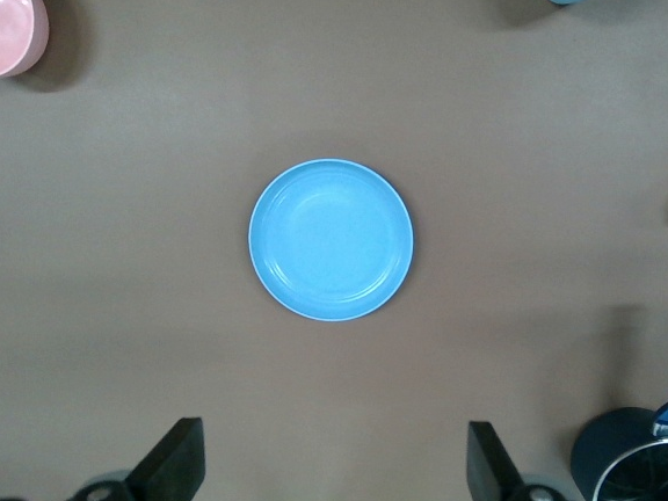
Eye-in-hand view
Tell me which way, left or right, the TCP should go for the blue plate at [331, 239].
From what I can see, left.
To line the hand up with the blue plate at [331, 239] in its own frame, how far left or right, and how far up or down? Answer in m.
The gripper should go 0.033 m to the left and 0.049 m up.
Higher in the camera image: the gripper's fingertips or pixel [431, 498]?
The gripper's fingertips are higher in the camera image.
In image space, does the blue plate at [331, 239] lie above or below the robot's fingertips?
In the camera image, the blue plate at [331, 239] is above the robot's fingertips.
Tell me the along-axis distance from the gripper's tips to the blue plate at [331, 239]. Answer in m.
0.407 m from the fingertips.
